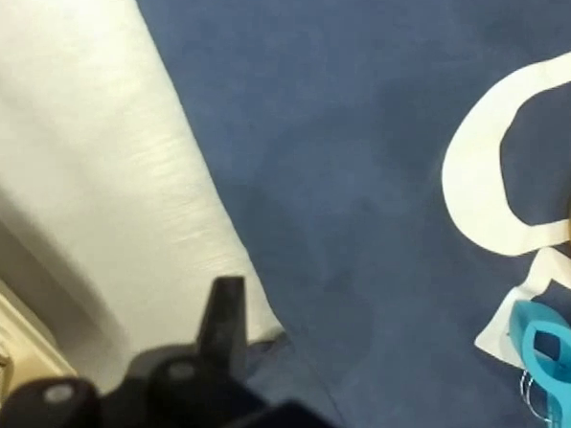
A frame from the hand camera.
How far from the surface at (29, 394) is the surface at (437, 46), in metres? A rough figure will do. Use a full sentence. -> A straight line from the surface at (437, 46) to the surface at (29, 394) would be 0.28 m long.
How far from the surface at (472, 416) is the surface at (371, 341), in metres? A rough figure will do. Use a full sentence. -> A straight line from the surface at (371, 341) to the surface at (472, 416) would be 0.09 m long.
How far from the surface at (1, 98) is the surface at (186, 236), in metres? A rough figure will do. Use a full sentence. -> A straight line from the surface at (186, 236) to the surface at (1, 98) would be 0.12 m long.
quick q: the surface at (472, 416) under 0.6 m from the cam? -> Yes
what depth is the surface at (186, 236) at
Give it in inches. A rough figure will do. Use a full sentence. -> The camera sees the surface at (186, 236) at a depth of 15 in.
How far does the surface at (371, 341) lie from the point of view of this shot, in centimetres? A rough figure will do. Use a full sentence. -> Along the camera's viewing axis, the surface at (371, 341) is 42 cm out.
